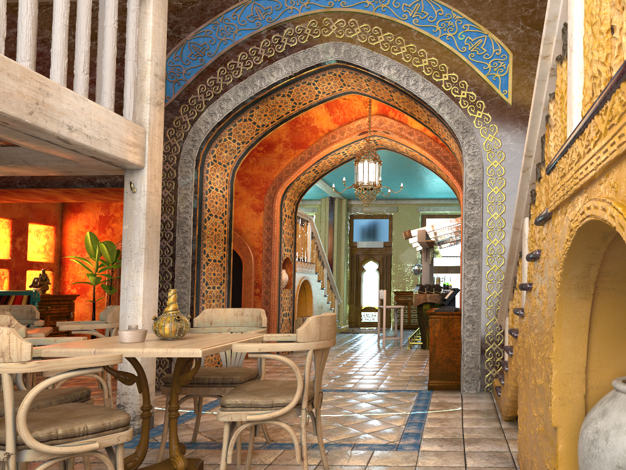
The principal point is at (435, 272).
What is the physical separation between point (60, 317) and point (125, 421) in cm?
873

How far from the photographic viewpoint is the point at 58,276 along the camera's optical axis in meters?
10.3

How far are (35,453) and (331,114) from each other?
28.0 feet

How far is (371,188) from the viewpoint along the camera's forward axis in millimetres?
9248

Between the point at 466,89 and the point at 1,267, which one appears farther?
the point at 1,267

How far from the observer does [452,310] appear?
6866mm

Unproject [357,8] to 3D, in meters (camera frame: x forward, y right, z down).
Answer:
(7.02, -1.16, -3.55)

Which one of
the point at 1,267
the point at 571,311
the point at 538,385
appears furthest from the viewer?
the point at 1,267

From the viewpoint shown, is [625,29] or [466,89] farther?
[466,89]

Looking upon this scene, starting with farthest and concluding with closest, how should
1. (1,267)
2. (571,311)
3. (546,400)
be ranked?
(1,267), (546,400), (571,311)

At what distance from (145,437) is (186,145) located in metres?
4.73

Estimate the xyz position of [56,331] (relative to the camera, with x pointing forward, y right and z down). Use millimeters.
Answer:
(9525, -6970, 1078)

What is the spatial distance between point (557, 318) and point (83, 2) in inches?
175

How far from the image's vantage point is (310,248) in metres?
12.7

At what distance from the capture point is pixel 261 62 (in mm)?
7047

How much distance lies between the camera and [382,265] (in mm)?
18159

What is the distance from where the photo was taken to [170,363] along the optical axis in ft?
22.8

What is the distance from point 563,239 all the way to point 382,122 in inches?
325

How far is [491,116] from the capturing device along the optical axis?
22.6 ft

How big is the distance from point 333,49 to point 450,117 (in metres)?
1.82

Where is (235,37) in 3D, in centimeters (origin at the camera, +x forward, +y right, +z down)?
(707, -281, -318)

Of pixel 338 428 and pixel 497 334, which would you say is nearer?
pixel 338 428

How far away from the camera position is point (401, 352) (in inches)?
437
